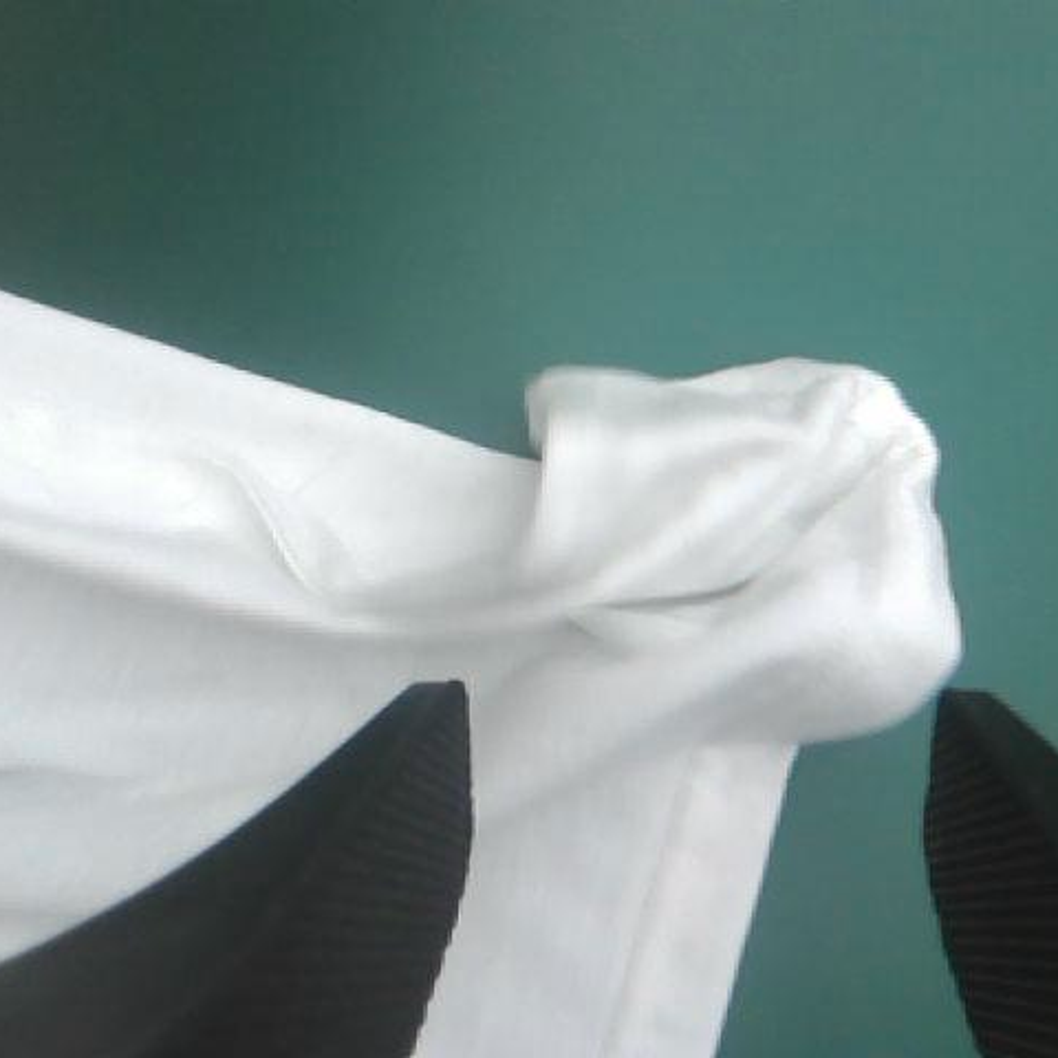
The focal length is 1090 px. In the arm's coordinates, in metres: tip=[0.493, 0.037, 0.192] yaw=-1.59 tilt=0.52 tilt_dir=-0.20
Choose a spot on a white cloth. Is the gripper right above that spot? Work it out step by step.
White cloth: at (234, 556)
Where the gripper would land: (641, 707)
Error right in the image ≈ -0.082 m
Error up in the image ≈ 0.028 m
Image right, in the arm's axes = (cos(yaw), sin(yaw)) = (cos(-1.59), sin(-1.59)) = (-0.019, -1.000)
Image up, in the arm's axes = (-sin(yaw), cos(yaw)) = (1.000, -0.019)
Move = error right × image right + error up × image up = -0.082 × (-0.019, -1.000) + 0.028 × (1.000, -0.019) = (0.030, 0.081) m
Target = tip + move = (0.493, 0.037) + (0.030, 0.081) = (0.523, 0.118) m
Distance to move = √(0.030² + 0.081²) = 0.086 m
Lined up (within 0.02 m)? 0.086 ≥ 0.02, so no
